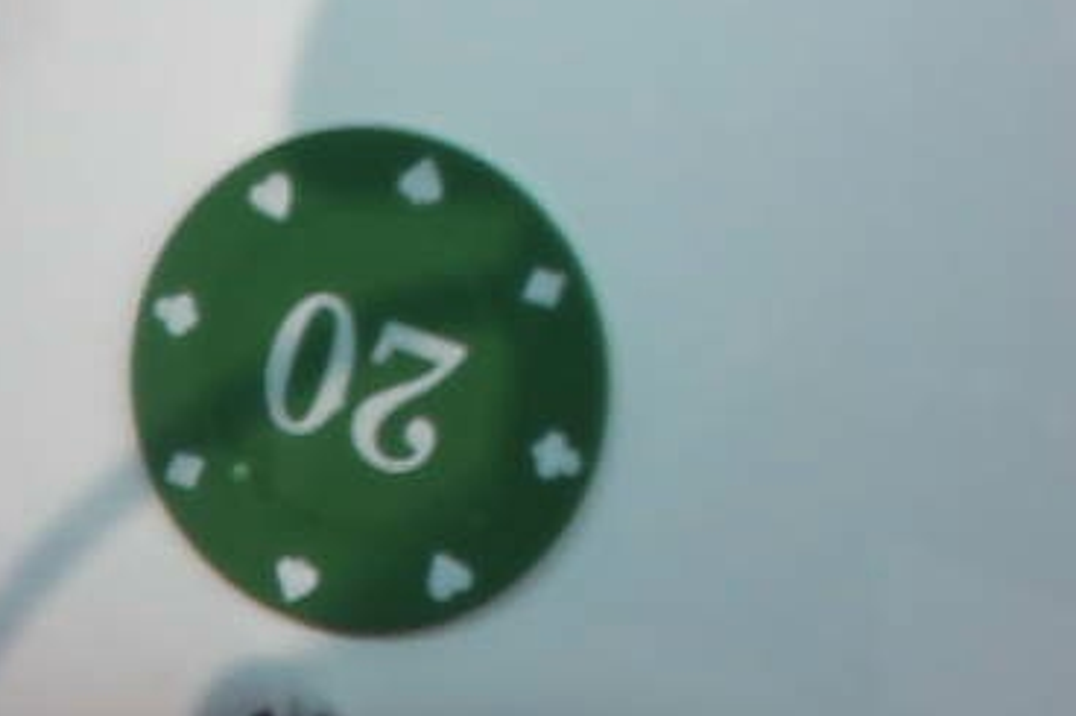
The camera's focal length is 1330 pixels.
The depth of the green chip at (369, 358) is 4 inches.
